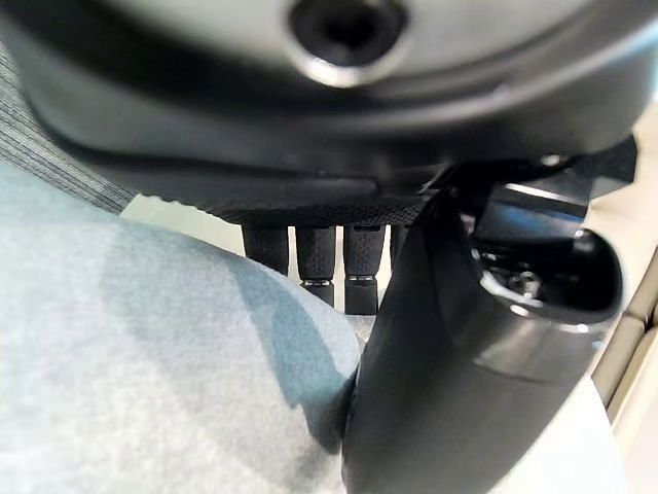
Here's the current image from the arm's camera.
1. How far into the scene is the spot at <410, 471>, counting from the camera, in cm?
about 6.4 centimetres
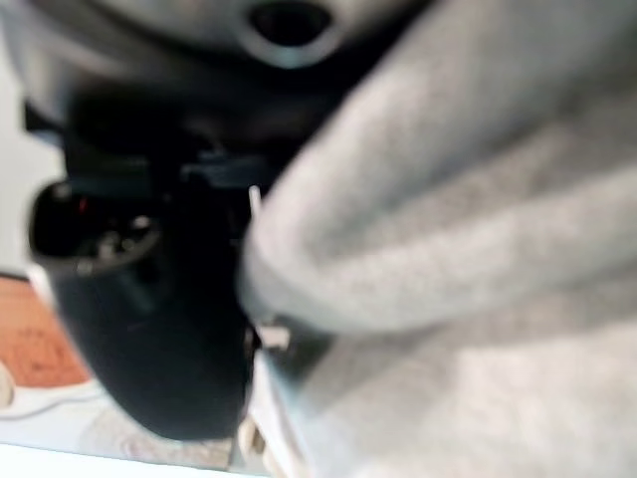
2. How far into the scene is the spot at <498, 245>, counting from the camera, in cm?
about 5.7 centimetres
